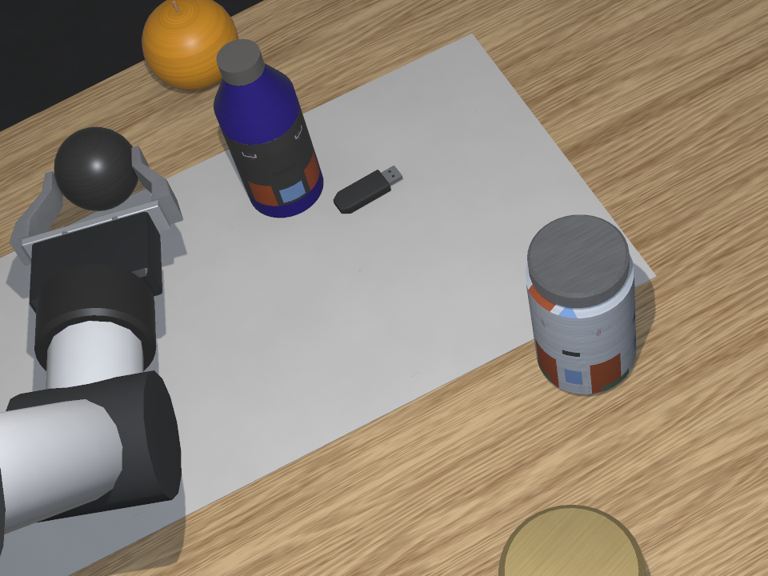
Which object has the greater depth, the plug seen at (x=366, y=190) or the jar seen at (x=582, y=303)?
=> plug
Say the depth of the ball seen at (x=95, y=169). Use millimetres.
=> 905
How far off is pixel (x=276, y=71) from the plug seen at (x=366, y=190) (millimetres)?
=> 117
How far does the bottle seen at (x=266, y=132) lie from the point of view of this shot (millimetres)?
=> 940
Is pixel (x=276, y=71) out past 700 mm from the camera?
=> Yes.
